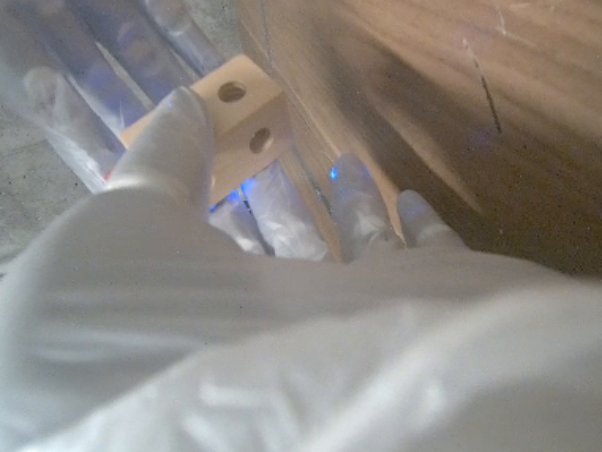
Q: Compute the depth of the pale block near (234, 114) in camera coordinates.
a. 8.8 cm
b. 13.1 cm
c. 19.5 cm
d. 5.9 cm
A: b
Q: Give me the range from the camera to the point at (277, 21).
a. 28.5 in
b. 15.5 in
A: b
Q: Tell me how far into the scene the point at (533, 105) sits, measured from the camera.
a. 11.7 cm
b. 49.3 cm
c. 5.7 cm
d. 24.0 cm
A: a
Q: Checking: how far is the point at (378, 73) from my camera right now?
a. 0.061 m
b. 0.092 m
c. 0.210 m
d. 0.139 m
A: c
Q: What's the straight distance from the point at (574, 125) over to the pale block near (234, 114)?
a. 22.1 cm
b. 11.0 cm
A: b
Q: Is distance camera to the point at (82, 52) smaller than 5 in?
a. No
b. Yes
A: a
